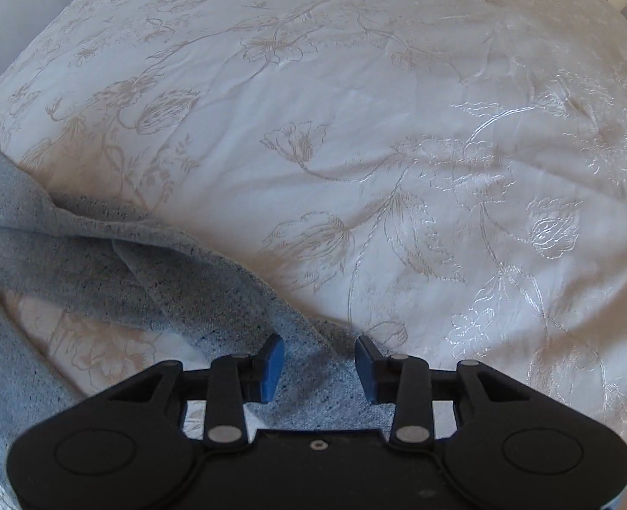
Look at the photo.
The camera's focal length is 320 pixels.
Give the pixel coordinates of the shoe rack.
not in frame
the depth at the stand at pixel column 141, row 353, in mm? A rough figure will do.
not found
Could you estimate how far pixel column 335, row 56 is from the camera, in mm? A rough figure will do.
about 264 mm
